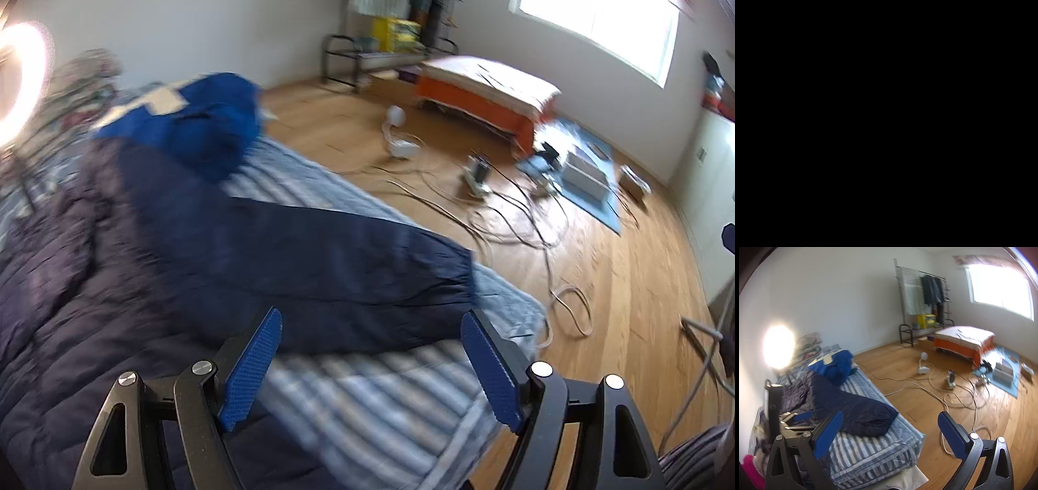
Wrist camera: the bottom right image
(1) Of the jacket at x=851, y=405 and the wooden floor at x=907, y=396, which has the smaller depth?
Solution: Should be the jacket.
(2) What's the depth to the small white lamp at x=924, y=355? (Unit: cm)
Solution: Roughly 135.6 cm.
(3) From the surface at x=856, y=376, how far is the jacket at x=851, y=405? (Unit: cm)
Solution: Around 24.0 cm, point to point.
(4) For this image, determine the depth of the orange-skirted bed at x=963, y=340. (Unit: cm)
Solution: It's about 109.2 cm away.
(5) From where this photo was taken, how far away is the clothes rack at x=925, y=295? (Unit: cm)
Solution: About 166.7 cm from the camera.
